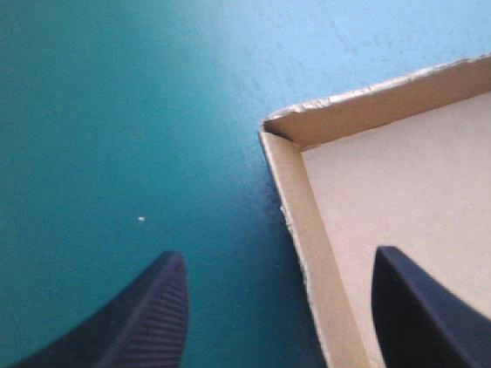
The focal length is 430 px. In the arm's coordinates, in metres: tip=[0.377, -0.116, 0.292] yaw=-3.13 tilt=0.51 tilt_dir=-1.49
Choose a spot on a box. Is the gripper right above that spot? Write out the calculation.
Box: pixel (431, 162)
Spot straight below the gripper: (288, 246)
Offset right in the image: about 0.107 m
Offset up in the image: about 0.060 m
Image right, in the arm's axes = (cos(yaw), sin(yaw)) = (cos(-3.13), sin(-3.13)) = (-1.000, -0.012)
Image up, in the arm's axes = (-sin(yaw), cos(yaw)) = (0.012, -1.000)
Move = offset right * image right + offset up * image up = 0.107 * (-1.000, -0.012) + 0.060 * (0.012, -1.000) = (-0.106, -0.061) m
New position = tip + move = (0.377, -0.116) + (-0.106, -0.061) = (0.271, -0.177) m
Distance to move = sqrt((-0.106)^2 + (-0.061)^2) = 0.122 m
Lined up (within 0.02 m)? 0.122 >= 0.02, so no
